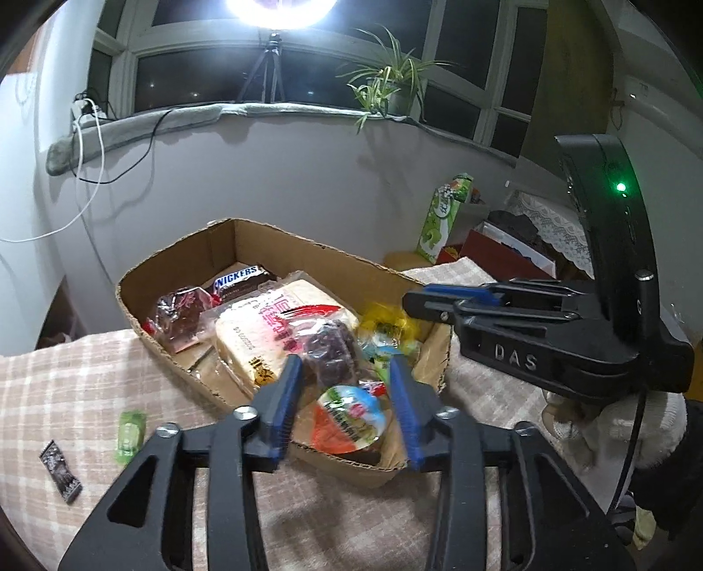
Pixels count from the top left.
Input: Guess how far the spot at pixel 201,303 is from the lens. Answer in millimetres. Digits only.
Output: 208
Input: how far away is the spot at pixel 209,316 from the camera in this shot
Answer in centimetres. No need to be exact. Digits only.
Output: 19
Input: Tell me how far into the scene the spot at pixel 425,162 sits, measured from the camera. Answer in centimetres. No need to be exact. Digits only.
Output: 72
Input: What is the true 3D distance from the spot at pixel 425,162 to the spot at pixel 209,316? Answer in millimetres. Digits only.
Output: 749
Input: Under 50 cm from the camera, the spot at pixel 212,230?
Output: Yep.
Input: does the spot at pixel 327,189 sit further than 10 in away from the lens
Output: Yep.
